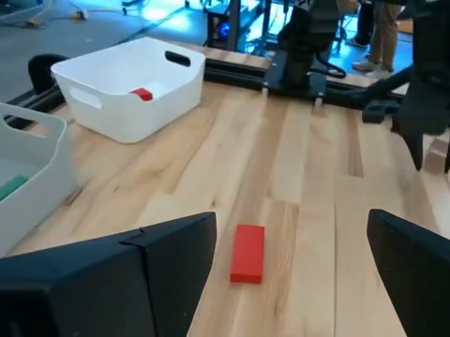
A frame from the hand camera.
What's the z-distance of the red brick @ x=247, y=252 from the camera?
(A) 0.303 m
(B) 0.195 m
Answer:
A
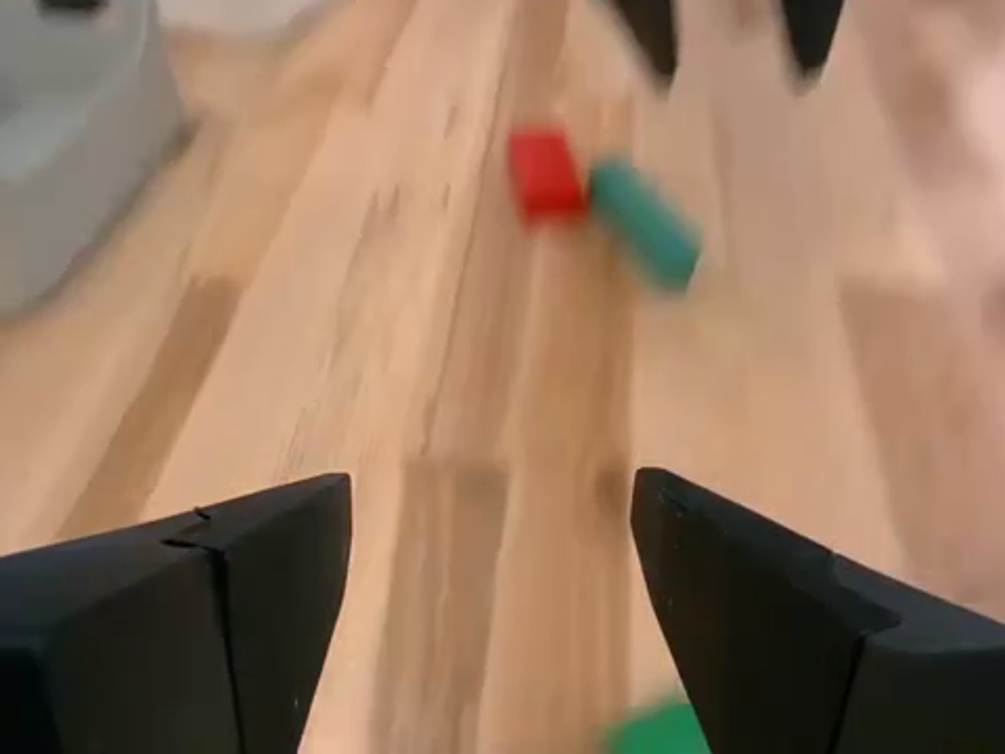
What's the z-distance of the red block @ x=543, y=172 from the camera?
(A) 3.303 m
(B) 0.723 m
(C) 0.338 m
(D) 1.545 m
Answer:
C
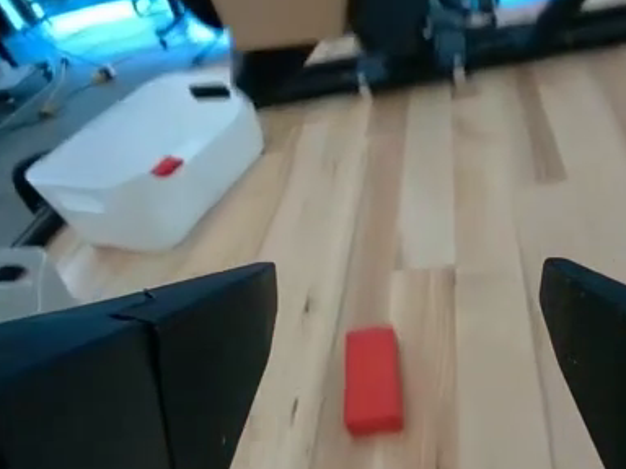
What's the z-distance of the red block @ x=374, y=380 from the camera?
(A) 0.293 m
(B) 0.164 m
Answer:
A
